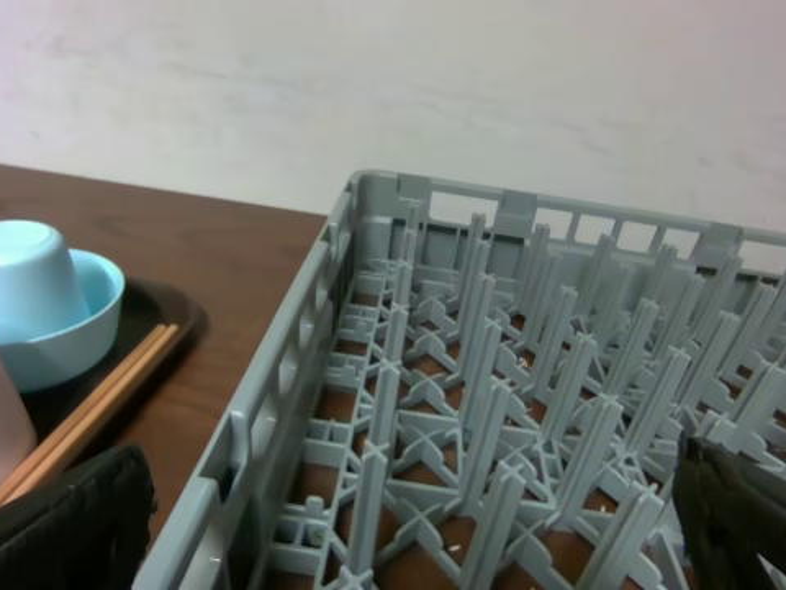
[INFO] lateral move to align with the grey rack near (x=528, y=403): 3.4 in to the right
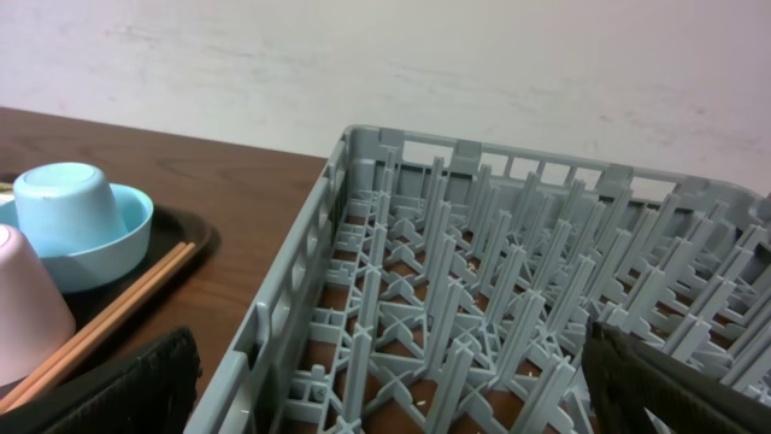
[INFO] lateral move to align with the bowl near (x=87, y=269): 9.0 in to the left
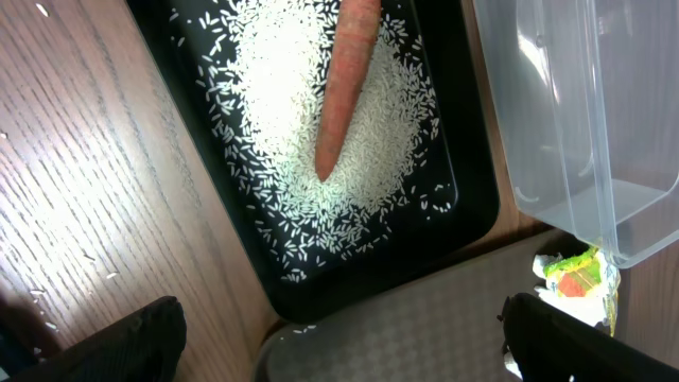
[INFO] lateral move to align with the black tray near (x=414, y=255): 2.4 in to the right
